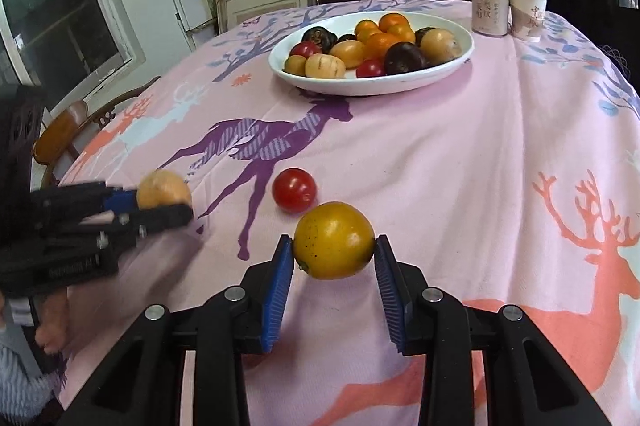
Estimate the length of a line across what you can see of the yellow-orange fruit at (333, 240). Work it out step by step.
Real span ≈ 3.5 cm
Edge pixels: (326, 203), (341, 278)
Apparent span = √((341 − 326)² + (278 − 203)²) = 76 px
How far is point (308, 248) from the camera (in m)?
0.115
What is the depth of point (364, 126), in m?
0.239
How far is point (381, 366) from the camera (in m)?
0.107
